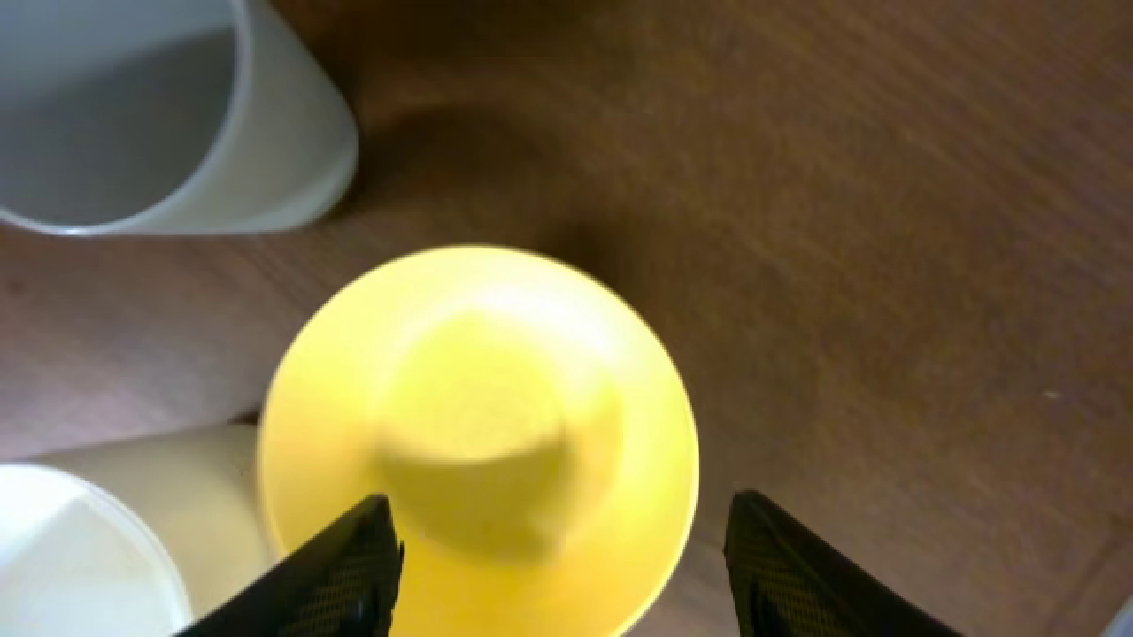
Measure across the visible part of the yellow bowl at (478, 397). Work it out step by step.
Physical size ≈ 12.1 cm
Edges: (263, 438), (696, 443)
Apparent size = sqrt((696 - 263)^2 + (443 - 438)^2) = 433 px
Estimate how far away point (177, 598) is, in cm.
12.6
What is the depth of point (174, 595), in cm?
12.6
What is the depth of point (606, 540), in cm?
18.8
